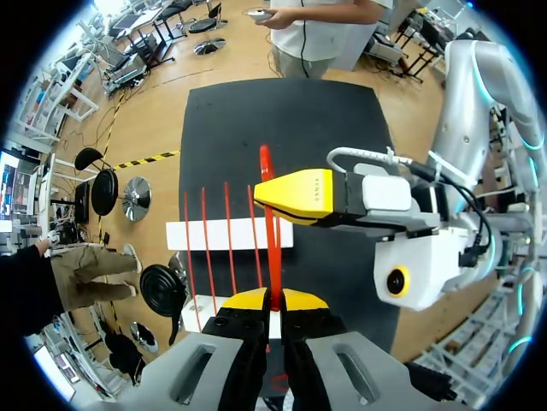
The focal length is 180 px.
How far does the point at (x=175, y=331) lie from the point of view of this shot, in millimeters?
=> The point at (x=175, y=331) sits about 565 mm away.
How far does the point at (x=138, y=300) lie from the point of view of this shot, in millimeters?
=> The point at (x=138, y=300) sits about 1161 mm away.
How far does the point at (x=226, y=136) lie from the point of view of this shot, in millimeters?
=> The point at (x=226, y=136) sits about 477 mm away.
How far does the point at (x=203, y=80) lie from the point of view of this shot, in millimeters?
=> The point at (x=203, y=80) sits about 1281 mm away.
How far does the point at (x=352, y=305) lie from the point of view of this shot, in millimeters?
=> The point at (x=352, y=305) sits about 465 mm away.
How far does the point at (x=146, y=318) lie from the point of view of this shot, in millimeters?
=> The point at (x=146, y=318) sits about 1153 mm away.
